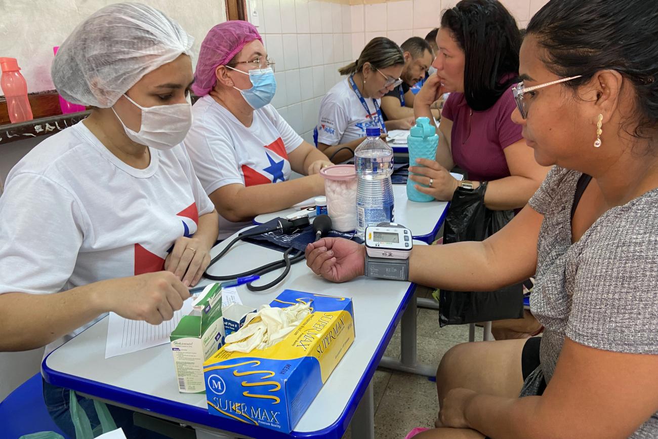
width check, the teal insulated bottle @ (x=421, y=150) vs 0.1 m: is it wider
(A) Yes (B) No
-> B
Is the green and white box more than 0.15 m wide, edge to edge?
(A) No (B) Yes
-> A
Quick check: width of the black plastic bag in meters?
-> 0.2 m
